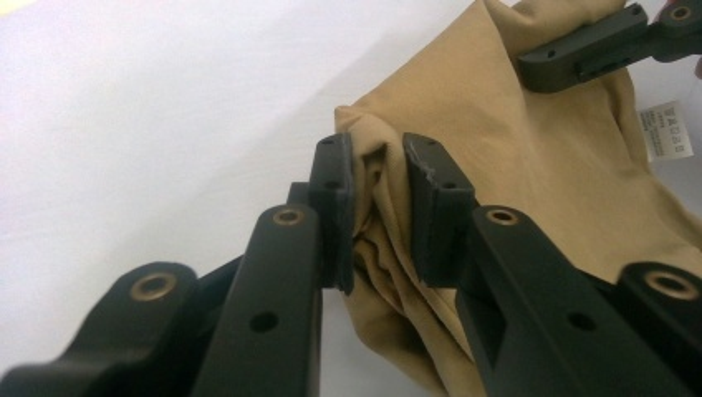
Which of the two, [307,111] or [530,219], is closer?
[530,219]

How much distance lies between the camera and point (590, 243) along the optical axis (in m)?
0.16

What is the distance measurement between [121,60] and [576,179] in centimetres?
22.6

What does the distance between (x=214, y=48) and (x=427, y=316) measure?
0.16 meters

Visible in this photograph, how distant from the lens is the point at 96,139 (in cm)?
15.5

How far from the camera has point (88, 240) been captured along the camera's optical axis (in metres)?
0.14

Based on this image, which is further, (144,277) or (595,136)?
(595,136)

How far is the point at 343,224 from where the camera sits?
0.277 ft

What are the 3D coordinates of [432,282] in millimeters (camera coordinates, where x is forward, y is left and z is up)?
(89, -21, -21)

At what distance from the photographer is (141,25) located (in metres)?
0.18

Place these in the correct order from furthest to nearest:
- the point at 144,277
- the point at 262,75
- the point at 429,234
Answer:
the point at 262,75, the point at 429,234, the point at 144,277

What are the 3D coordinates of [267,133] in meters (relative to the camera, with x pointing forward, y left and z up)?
(0.169, 0.039, 0.031)

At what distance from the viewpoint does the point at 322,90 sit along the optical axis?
183mm

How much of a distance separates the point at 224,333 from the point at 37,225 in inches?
5.36

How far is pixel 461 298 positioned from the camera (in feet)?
0.27

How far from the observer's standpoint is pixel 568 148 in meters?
0.17

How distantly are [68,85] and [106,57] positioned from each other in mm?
21

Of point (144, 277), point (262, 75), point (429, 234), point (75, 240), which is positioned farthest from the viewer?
point (262, 75)

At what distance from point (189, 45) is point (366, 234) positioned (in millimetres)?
141

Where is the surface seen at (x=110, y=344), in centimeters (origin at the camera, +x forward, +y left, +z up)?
(5.0, 3.4, -2.1)

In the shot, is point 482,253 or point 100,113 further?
point 100,113

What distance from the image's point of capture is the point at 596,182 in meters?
0.17

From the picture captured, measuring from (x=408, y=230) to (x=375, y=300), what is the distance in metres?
0.03
